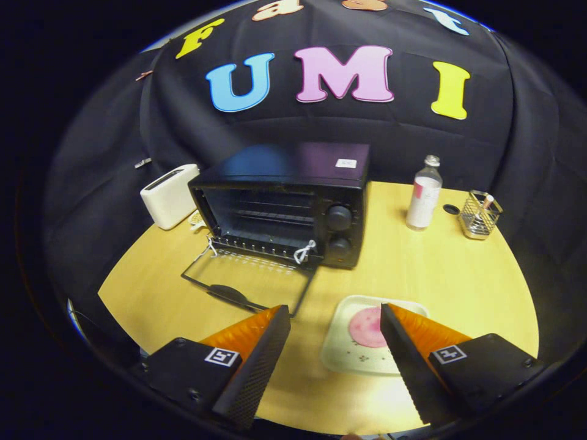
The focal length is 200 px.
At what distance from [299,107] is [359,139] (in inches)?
10.34

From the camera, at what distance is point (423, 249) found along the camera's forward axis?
35.6 cm

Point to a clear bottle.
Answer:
(424, 194)

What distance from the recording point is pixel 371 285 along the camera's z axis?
31.6 centimetres

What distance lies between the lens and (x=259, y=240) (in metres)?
0.397

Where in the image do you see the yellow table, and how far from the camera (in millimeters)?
(443, 281), 276 millimeters

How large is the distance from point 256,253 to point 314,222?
193 mm

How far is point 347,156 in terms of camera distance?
331 millimetres

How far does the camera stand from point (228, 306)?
12.70 inches

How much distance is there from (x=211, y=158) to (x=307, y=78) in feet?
1.896

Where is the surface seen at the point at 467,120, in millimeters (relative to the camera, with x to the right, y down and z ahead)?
(626, -465, 448)

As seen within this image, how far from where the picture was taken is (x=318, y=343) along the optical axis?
24.3cm

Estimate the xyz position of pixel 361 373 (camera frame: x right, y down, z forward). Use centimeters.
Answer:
(7.6, 23.9, 18.2)

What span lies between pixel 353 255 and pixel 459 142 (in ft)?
2.309

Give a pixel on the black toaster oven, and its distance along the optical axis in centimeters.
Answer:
(285, 205), 45.7 centimeters

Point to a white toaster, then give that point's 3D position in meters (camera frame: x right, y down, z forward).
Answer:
(169, 195), at (-0.384, -0.086, 0.521)

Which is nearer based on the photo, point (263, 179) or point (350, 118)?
point (263, 179)

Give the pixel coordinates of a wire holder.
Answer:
[480, 215]

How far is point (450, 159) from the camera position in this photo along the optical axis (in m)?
0.578

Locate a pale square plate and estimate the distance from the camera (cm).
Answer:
[345,342], 23.3 cm

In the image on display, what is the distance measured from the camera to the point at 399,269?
0.329m

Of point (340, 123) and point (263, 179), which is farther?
point (340, 123)

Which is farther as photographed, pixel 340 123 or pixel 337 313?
pixel 340 123
